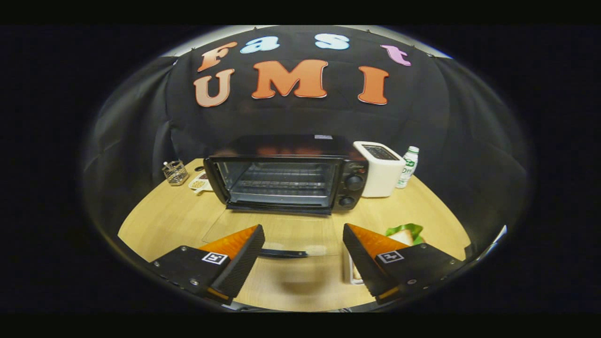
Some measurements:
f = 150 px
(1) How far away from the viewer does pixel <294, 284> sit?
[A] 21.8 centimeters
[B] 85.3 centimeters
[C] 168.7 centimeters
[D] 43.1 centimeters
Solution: A
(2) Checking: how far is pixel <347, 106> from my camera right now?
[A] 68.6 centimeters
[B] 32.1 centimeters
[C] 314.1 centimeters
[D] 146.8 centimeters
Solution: A
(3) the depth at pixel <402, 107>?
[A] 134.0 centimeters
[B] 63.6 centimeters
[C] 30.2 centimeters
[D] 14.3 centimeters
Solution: B
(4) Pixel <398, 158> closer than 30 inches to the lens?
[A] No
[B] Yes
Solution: B
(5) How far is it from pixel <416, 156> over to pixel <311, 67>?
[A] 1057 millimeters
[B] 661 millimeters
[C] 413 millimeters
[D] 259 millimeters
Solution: B
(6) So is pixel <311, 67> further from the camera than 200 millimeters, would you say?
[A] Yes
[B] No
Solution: A
